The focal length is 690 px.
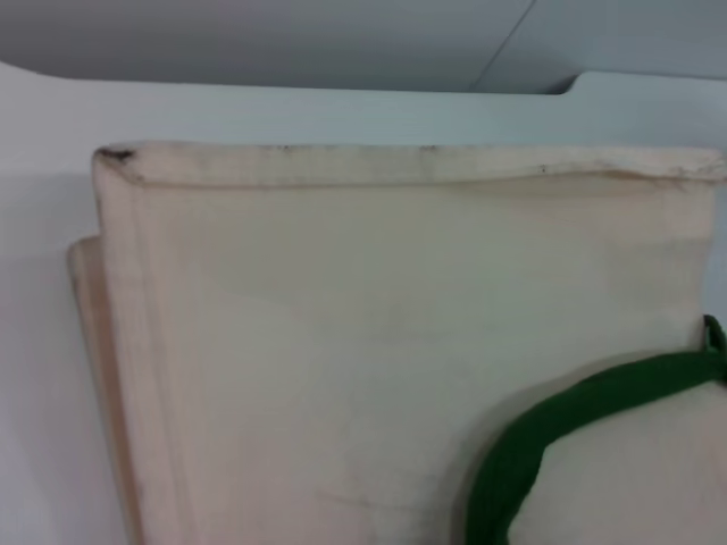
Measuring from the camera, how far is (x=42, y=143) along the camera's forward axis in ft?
1.074

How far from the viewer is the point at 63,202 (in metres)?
0.324

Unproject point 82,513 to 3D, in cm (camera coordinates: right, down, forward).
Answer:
(-11.2, 9.7, 28.5)

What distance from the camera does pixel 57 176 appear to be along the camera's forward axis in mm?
326

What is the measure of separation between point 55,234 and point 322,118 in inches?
6.26

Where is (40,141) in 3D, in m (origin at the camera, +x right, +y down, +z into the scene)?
(-0.148, -0.063, 0.327)

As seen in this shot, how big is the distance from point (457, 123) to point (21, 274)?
0.266 m

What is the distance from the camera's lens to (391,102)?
0.419 m

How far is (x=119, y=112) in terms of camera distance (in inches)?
13.64

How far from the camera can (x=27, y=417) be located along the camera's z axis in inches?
11.31

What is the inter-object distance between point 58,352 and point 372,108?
0.729ft

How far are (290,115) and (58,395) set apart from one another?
19.1 centimetres

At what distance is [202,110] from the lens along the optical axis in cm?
36.5

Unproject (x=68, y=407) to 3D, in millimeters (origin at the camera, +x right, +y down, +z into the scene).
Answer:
(-121, 56, 295)

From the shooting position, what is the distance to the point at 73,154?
0.332 metres

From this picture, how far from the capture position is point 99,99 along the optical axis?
0.344 m
